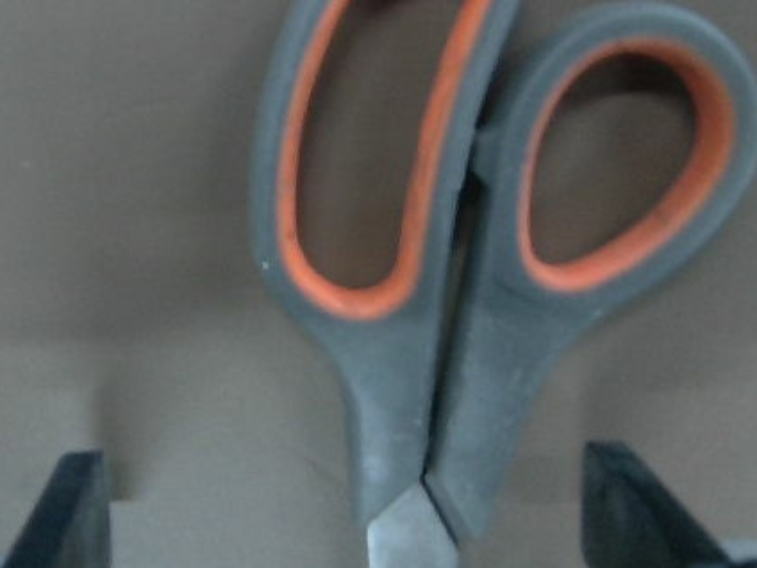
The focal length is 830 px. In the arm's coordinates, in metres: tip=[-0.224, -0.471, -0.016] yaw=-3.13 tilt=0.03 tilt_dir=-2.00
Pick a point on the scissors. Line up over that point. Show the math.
Scissors: pixel (440, 393)
Going straight down, the gripper lands at: (340, 472)
Offset right in the image ≈ 0.016 m
Offset up in the image ≈ 0.021 m
Image right, in the arm's axes = (cos(yaw), sin(yaw)) = (cos(-3.13), sin(-3.13)) = (-1.000, -0.012)
Image up, in the arm's axes = (-sin(yaw), cos(yaw)) = (0.012, -1.000)
Move = offset right × image right + offset up × image up = 0.016 × (-1.000, -0.012) + 0.021 × (0.012, -1.000) = (-0.016, -0.021) m
New position = tip + move = (-0.224, -0.471) + (-0.016, -0.021) = (-0.240, -0.492) m
Distance to move = √((-0.016)² + (-0.021)²) = 0.026 m
Lined up to begin with (within 0.02 m)? 0.026 ≥ 0.02, so no
